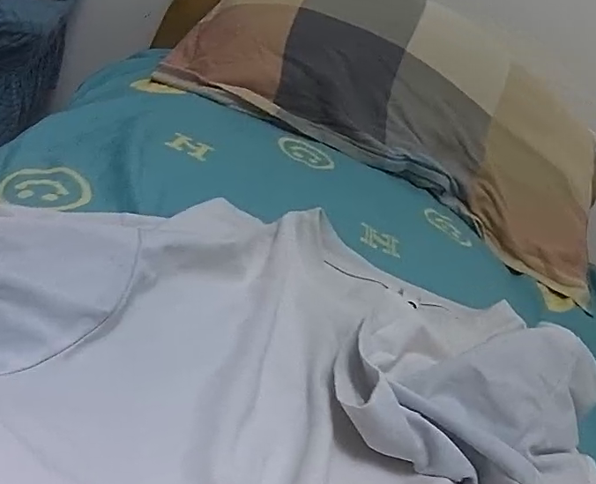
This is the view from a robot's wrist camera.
Find the distance between the shirt @ (x=190, y=416) and the camera.
A) 59.6 cm
B) 28.6 cm
B
So how far away from us is pixel (x=191, y=253) in this picture?
A) 80.7 cm
B) 167.9 cm
C) 38.8 cm
C
Tell me the distance from the viewpoint to pixel (x=428, y=413).
A) 18.9 cm
B) 33.3 cm
B
Could you estimate how far pixel (x=311, y=39) is from the camera?
A) 248.9 cm
B) 150.8 cm
C) 91.4 cm
C
